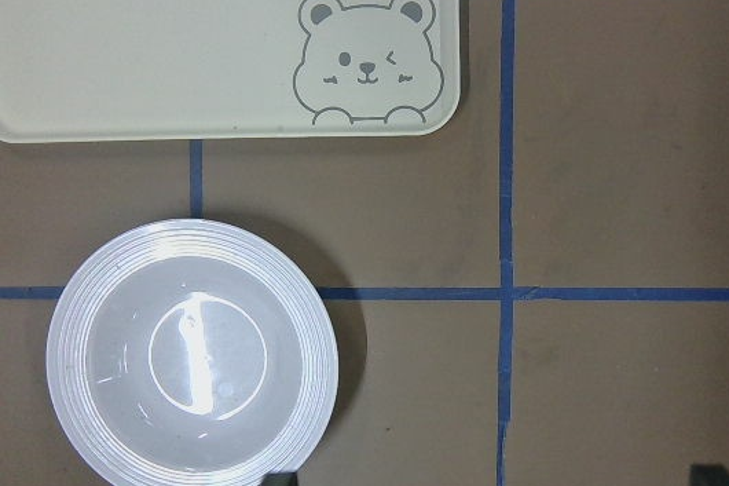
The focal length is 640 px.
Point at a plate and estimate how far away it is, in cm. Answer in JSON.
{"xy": [194, 372], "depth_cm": 50.8}
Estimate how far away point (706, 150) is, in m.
0.489
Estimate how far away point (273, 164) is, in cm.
50.1
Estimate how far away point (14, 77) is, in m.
0.501
